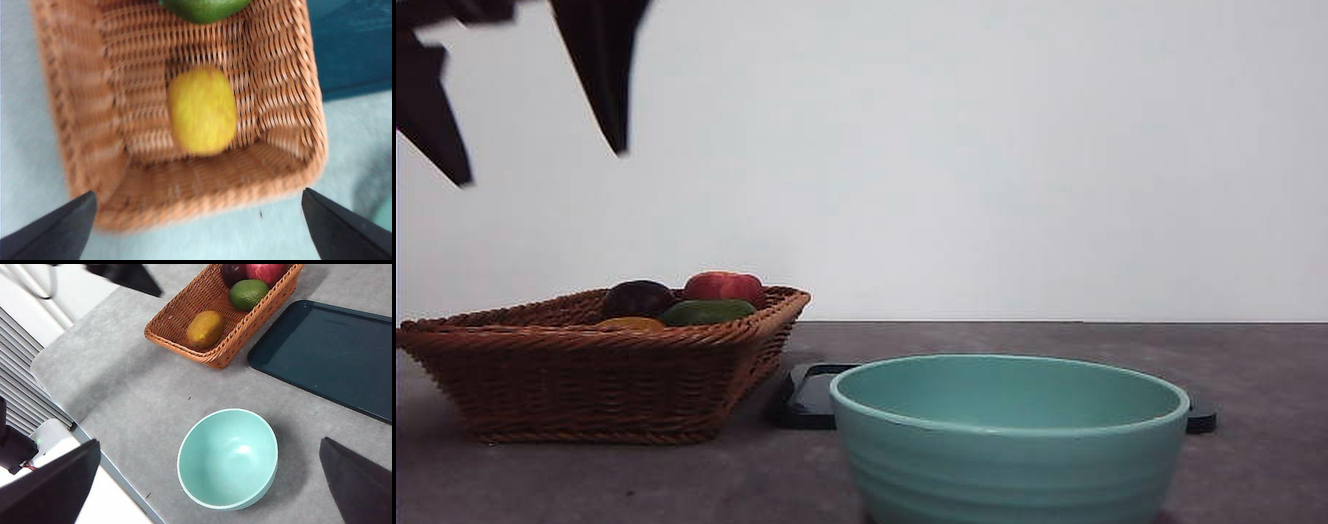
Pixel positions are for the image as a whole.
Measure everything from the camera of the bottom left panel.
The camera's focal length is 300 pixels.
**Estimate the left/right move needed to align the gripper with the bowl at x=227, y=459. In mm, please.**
right 23 millimeters

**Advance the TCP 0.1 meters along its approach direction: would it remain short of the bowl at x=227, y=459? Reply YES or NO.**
YES

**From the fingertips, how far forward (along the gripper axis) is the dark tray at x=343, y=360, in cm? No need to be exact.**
30 centimeters

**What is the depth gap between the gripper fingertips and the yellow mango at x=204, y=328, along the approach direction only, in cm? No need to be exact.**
40 centimeters

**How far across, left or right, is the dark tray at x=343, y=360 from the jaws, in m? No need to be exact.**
right 0.19 meters

